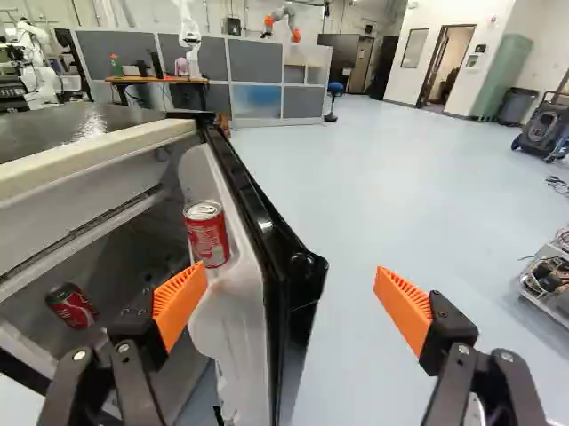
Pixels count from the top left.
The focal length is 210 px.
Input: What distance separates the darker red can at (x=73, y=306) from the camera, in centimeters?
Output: 44.0 cm or so.
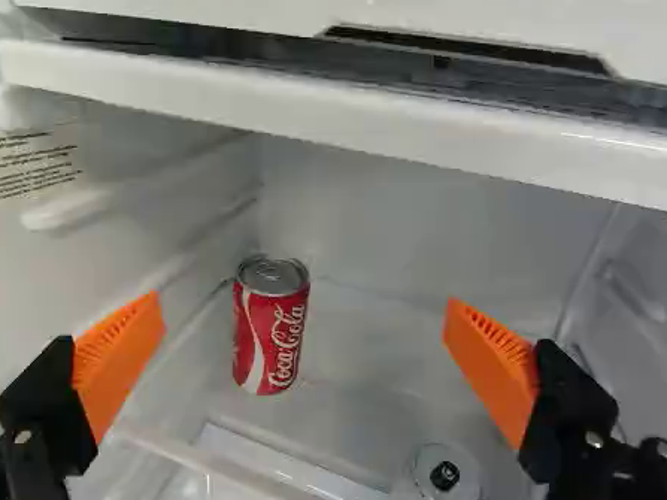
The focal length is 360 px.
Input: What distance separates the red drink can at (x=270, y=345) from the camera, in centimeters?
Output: 26.8 cm or so.
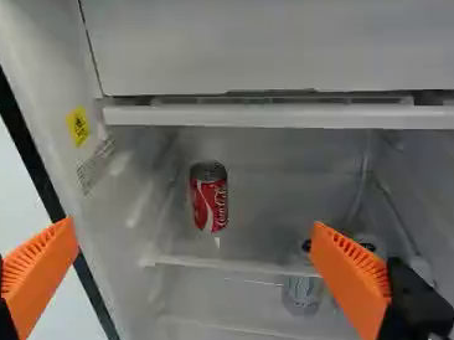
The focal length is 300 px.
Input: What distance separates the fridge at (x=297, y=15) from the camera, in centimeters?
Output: 23.1 cm or so.
